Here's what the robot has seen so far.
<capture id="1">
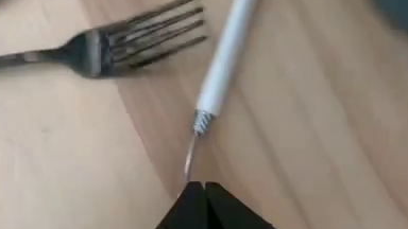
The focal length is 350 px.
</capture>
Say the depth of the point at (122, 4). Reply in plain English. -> 166 millimeters or so.
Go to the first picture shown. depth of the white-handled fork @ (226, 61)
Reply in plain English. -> 158 millimeters from the camera.
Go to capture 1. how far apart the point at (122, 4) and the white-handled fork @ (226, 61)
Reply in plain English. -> About 57 millimeters apart.
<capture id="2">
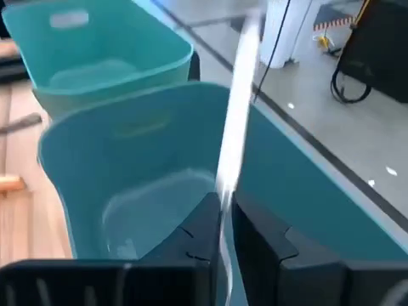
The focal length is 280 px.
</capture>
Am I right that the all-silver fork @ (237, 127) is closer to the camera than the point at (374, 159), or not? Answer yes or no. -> Yes.
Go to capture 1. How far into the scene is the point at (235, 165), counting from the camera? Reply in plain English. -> About 154 millimeters.
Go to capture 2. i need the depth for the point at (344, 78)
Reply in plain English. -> 2142 millimeters or so.
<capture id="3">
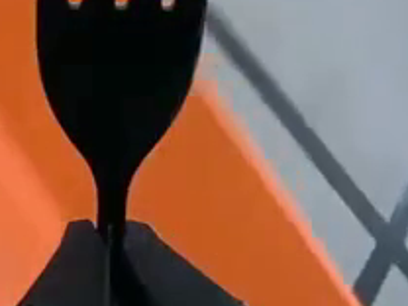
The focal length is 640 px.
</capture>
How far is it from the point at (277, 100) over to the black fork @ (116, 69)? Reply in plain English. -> 1656 millimeters
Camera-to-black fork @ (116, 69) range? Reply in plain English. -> It's 103 millimeters away.
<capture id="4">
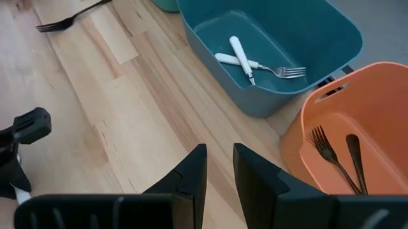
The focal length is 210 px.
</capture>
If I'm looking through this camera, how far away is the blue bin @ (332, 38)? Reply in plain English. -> It's about 324 millimeters away.
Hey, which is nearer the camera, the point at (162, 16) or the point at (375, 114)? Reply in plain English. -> The point at (375, 114) is closer to the camera.
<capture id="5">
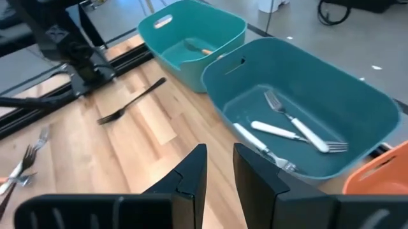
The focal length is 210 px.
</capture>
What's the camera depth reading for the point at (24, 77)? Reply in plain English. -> I'd estimate 2221 millimeters.
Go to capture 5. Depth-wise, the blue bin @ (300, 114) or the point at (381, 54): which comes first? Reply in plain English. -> the blue bin @ (300, 114)
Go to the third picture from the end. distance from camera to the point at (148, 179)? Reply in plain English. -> I'd say 256 millimeters.
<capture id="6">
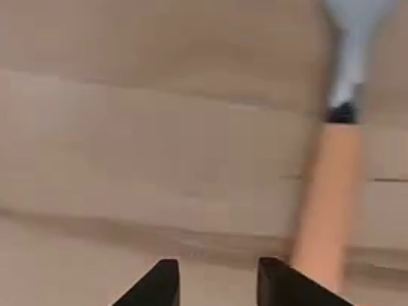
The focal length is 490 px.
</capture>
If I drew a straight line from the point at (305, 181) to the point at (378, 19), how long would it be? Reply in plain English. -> About 52 millimeters apart.
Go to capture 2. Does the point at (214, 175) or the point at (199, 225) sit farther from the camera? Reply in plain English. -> The point at (214, 175) is the more distant one.
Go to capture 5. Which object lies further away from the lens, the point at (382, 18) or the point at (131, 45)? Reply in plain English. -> The point at (382, 18) is farther.
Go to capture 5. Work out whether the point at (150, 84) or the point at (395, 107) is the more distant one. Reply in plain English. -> The point at (150, 84) lies farther out.
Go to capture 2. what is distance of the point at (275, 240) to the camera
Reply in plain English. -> It's roughly 67 millimeters from the lens.
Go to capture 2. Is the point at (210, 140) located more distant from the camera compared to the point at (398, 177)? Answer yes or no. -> No.
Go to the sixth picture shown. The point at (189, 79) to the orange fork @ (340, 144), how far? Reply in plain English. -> Close to 51 millimeters.
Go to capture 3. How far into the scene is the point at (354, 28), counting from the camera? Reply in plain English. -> 2023 millimeters, roughly.
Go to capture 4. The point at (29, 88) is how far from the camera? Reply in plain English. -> Close to 371 millimeters.
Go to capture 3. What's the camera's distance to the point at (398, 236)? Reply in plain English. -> That's 1899 millimeters.
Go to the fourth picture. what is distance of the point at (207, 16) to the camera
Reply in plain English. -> 428 millimeters.
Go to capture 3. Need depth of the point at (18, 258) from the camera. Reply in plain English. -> About 287 millimeters from the camera.
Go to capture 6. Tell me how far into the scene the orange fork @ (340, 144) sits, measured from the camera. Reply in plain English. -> The depth is 155 millimeters.
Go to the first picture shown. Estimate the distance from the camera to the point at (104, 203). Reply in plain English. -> 151 millimeters or so.
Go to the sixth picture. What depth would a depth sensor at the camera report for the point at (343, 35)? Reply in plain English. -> Estimated at 147 millimeters.
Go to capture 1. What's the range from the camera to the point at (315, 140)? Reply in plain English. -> Depth: 155 millimeters.
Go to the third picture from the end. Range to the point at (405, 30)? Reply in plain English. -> Approximately 474 millimeters.
